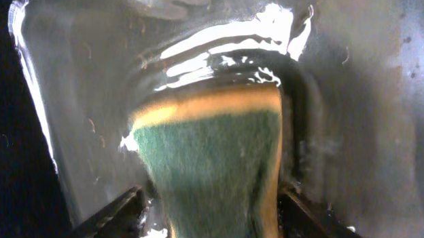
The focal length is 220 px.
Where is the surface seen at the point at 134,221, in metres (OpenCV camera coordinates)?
(-0.030, 0.040, 0.086)

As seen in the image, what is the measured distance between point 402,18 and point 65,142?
14.9 cm

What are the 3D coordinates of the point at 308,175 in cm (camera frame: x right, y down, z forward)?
(4.1, 2.4, 9.3)

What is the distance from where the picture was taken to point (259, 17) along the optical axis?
8.5cm

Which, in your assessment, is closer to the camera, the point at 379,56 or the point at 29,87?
the point at 379,56

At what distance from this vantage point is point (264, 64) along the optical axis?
8.7 centimetres

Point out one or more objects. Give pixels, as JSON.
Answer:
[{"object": "green-and-yellow sponge", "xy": [213, 159]}]

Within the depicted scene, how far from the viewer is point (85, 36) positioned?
0.095 metres

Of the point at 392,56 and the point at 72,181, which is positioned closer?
the point at 392,56

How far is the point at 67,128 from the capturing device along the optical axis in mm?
104

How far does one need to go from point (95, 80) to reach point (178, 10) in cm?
4.8

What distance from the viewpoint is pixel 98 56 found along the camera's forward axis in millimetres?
96

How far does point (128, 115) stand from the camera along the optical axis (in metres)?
0.099

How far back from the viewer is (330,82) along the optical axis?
8.5cm

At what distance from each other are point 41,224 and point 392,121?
156mm

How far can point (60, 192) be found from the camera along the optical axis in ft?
0.359
